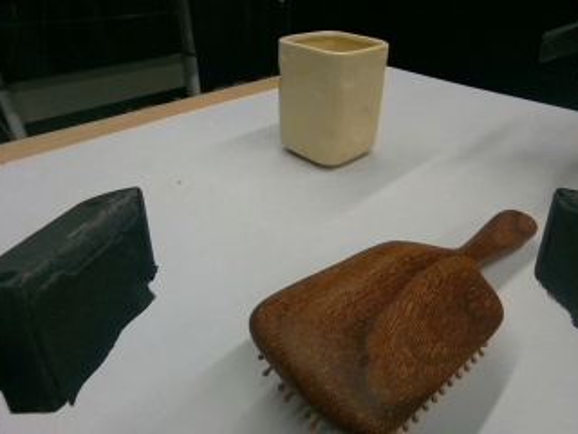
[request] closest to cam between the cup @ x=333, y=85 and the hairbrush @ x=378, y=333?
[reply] The hairbrush.
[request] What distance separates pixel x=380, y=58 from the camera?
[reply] 34.8 centimeters.
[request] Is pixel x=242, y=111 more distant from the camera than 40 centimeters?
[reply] Yes.
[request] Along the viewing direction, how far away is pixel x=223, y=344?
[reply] 21.9 centimeters.
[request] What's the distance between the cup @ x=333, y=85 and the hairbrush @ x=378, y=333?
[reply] 23.3 centimeters.
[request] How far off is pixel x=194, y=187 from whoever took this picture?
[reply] 35.6 centimeters.
